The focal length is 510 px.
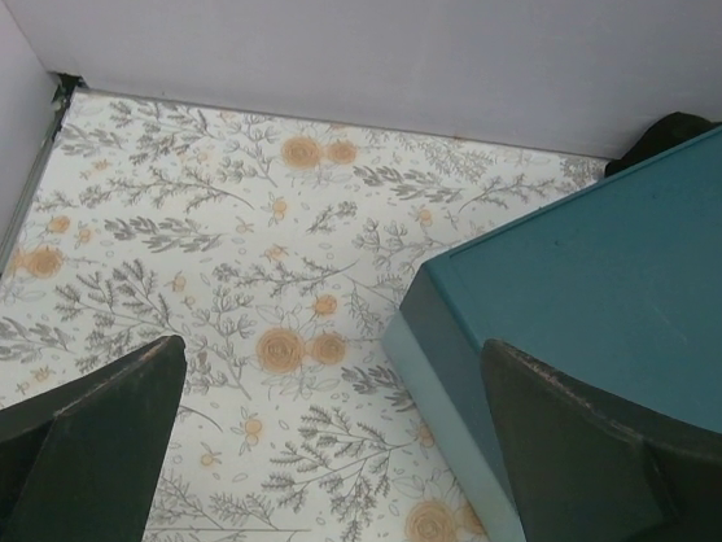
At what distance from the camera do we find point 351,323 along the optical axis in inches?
17.34

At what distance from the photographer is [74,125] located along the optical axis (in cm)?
49.3

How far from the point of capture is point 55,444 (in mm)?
79

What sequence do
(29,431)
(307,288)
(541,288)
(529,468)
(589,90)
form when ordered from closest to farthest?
1. (29,431)
2. (529,468)
3. (541,288)
4. (307,288)
5. (589,90)

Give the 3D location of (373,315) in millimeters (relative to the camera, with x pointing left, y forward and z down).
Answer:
(-11, 446, 39)

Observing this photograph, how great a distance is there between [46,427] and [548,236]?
28.7 centimetres

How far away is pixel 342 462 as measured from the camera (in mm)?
392

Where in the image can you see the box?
(607,298)

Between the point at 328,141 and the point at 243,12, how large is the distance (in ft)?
0.459

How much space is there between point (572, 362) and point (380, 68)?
0.329 meters

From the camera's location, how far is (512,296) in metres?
0.290

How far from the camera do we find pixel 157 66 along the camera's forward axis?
1.627 ft

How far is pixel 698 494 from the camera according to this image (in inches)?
2.45

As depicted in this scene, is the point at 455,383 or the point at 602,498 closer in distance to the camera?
the point at 602,498

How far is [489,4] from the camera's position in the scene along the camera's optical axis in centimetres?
42.2

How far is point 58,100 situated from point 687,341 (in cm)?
59.9

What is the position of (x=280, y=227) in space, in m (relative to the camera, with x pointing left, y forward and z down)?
(0.075, 0.471, -0.040)

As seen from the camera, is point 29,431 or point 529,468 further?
point 529,468
